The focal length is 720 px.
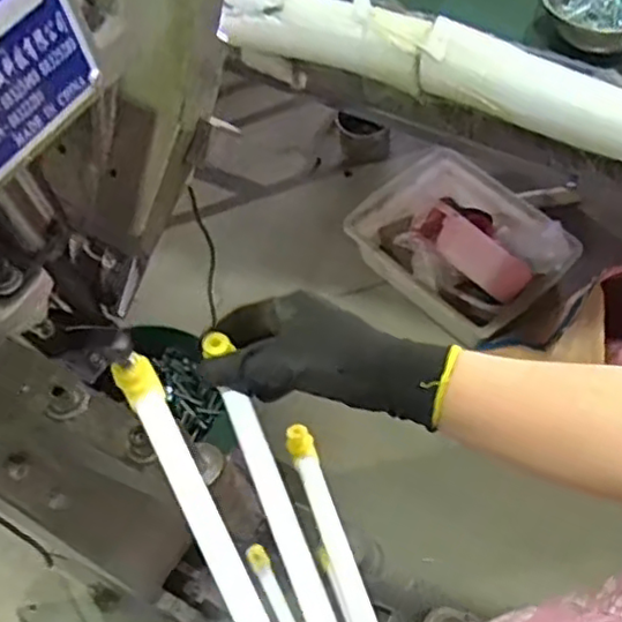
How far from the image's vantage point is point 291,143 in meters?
2.165

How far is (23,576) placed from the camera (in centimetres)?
141.4

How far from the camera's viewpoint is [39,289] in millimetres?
307

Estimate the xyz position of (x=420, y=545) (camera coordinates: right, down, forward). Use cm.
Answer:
(20.7, 44.3, 127.1)

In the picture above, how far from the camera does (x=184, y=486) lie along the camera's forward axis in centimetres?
40.5

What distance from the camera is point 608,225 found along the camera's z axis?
6.187 feet

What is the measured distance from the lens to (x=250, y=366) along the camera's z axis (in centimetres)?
45.3

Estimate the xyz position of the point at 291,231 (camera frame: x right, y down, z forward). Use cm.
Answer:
(-2.9, -17.6, 194.5)

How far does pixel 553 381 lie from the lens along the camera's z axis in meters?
0.397

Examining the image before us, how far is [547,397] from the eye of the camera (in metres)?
0.388

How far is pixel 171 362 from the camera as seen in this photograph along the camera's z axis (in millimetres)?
739
